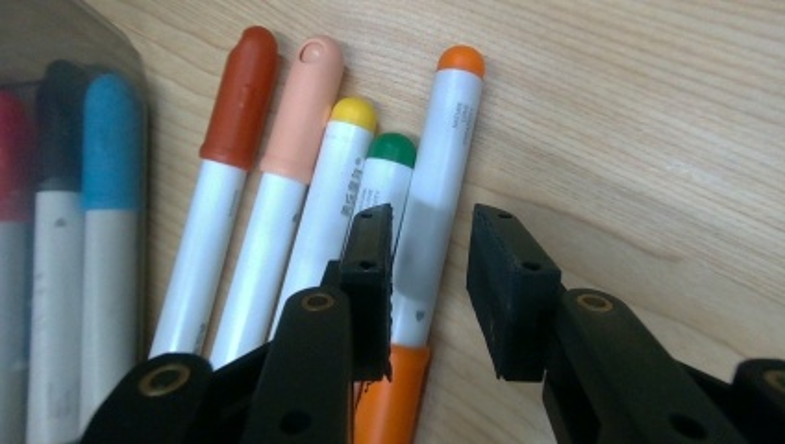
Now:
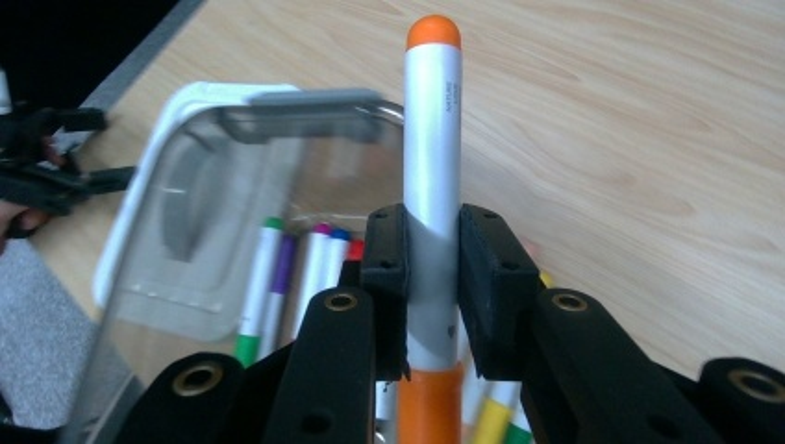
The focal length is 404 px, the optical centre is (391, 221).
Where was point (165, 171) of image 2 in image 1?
out of view
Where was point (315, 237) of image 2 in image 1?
out of view
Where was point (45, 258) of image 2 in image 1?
out of view
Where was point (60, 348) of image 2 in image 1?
out of view
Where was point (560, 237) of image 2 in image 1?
[393, 25]
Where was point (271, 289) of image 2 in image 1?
out of view
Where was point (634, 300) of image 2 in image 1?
[542, 130]
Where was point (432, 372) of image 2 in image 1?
moved
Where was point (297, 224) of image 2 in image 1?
out of view
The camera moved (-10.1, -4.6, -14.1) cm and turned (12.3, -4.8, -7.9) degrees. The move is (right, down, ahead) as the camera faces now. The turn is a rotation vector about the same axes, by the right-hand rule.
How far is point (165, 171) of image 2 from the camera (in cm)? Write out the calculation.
Match in image 1: out of view, so can't triangulate
Estimated depth ≈ 23.3 cm
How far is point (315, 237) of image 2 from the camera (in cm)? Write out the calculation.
Match in image 1: out of view, so can't triangulate
Estimated depth ≈ 31.1 cm
